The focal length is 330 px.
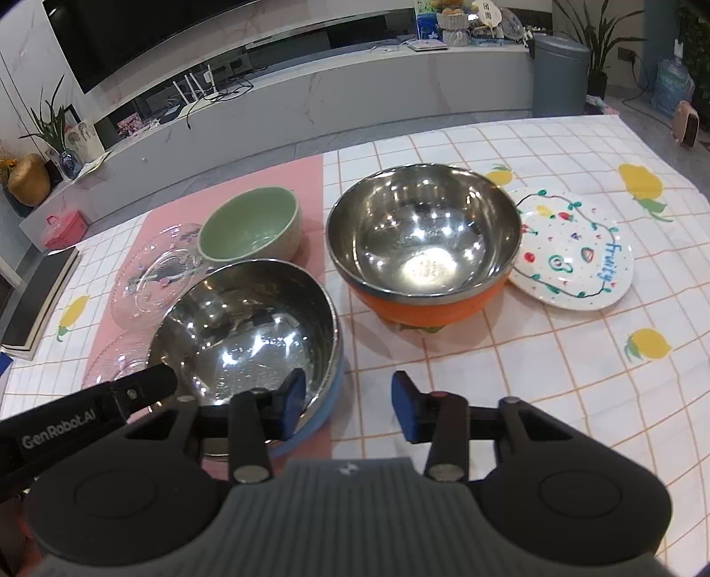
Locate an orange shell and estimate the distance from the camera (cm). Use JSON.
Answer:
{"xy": [432, 309], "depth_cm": 18.0}

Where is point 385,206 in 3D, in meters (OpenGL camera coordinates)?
(0.027, 0.070, -0.243)

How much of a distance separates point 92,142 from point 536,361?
7.076ft

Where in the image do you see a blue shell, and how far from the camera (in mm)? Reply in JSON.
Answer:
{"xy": [249, 329], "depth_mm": 210}

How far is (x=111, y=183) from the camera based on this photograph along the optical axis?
1.366m

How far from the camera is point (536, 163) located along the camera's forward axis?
332mm

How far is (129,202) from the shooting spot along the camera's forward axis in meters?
1.478

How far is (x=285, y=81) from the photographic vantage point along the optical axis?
113.5cm

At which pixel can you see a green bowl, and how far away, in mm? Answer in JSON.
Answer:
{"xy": [251, 231], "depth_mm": 315}

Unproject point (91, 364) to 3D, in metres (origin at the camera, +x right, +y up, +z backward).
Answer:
(-0.298, -0.076, -0.294)

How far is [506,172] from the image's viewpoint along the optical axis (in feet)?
1.080

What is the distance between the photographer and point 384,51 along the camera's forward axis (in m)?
1.156

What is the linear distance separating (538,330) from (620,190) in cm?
24.5

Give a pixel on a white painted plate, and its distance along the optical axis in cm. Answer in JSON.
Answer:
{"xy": [573, 253], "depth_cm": 24.1}

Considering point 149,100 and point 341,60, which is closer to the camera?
point 341,60

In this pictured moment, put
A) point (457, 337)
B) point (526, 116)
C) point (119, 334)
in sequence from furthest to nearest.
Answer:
1. point (526, 116)
2. point (119, 334)
3. point (457, 337)

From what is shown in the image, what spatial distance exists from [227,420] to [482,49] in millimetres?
1566

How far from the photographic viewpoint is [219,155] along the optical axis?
1.361 meters

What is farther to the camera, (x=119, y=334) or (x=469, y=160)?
(x=469, y=160)

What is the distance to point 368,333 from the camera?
24.8 centimetres

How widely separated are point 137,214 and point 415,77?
1.442 meters
